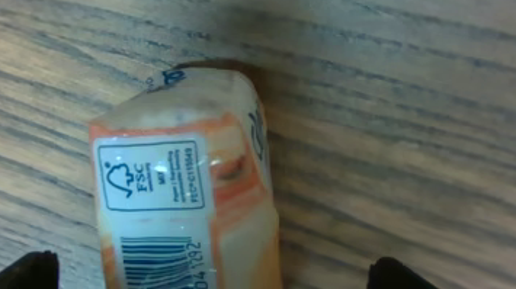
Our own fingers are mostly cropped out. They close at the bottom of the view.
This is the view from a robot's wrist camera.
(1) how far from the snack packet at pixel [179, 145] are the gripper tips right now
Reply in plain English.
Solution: About 3.9cm.
